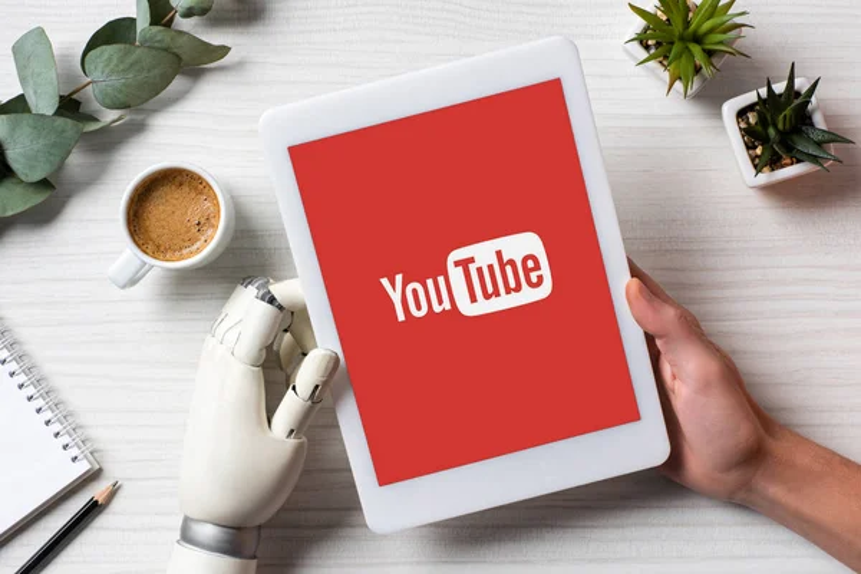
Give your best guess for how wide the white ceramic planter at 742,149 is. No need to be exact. Just about 6 cm.
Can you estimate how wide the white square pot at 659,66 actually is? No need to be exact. It measures about 6 cm.
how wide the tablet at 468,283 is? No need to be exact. About 17 cm.
